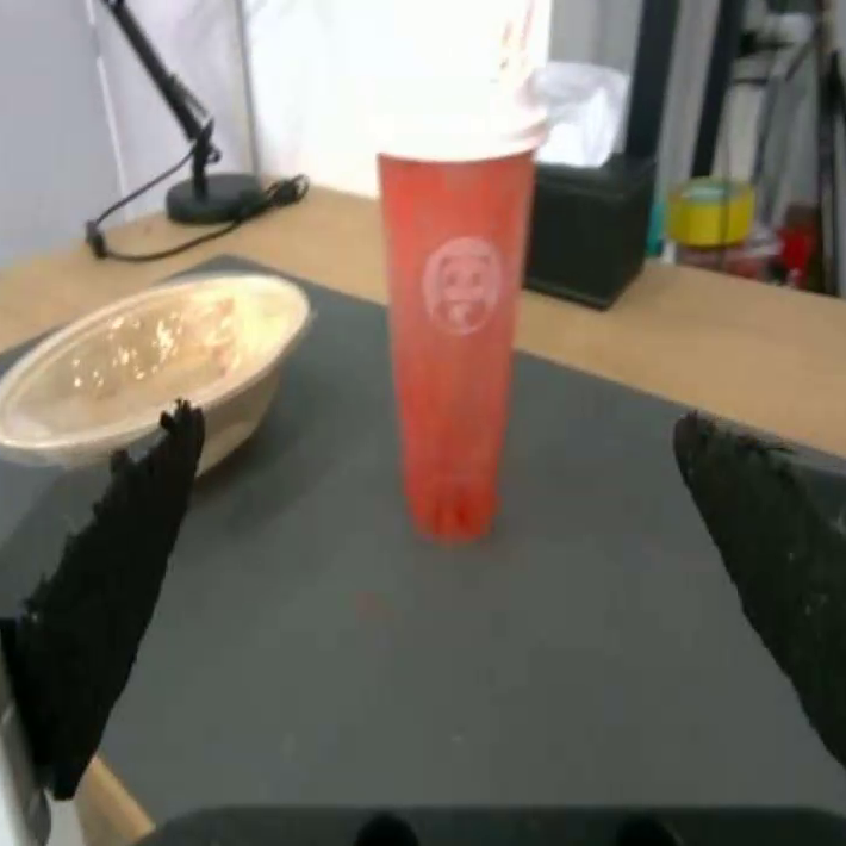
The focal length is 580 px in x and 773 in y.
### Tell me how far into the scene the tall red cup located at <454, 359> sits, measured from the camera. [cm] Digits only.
28.8

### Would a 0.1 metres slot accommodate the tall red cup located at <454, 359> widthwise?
yes

